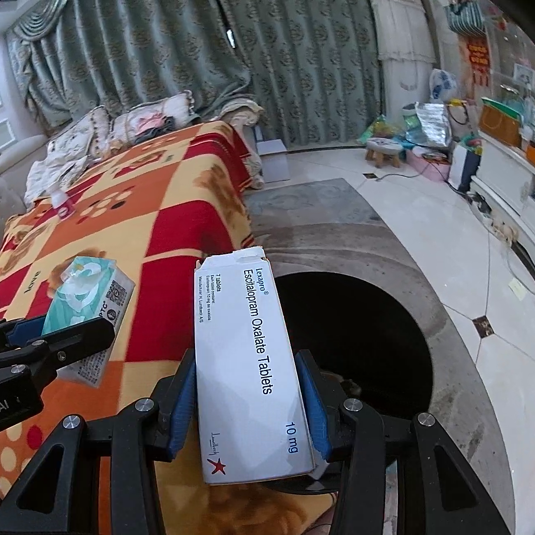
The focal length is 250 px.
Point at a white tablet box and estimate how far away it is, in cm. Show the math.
Pixel: (252, 366)
Edges: (196, 370), (294, 360)
Span in the image = √((294 - 196)² + (370 - 360)²) = 99 px
Physical span ≈ 4.0 cm
Distance = focal length · physical span / span in the image = 250 · 4.0 / 99 = 10.1 cm
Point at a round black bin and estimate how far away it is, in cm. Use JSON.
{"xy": [357, 329], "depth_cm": 24.8}
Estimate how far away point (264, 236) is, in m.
1.047
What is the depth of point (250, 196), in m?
1.319
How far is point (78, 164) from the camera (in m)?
1.329
